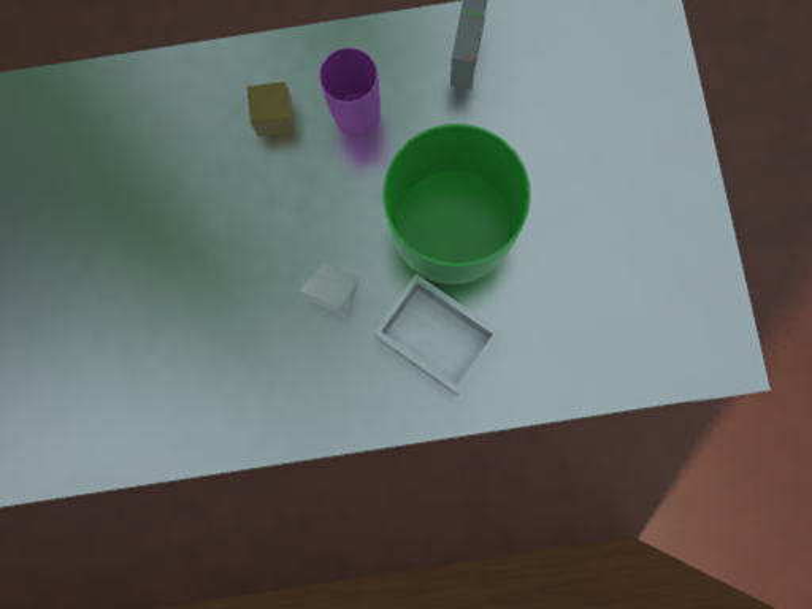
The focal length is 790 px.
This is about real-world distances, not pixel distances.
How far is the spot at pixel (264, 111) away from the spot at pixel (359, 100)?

About 13.2 centimetres.

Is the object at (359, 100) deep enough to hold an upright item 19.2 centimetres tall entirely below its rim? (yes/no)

No.

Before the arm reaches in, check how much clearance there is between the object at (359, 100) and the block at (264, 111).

About 4.6 centimetres.

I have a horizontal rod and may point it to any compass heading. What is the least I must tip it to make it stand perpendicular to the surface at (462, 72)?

About 0°.

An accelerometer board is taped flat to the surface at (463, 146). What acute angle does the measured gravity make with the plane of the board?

About 2°.

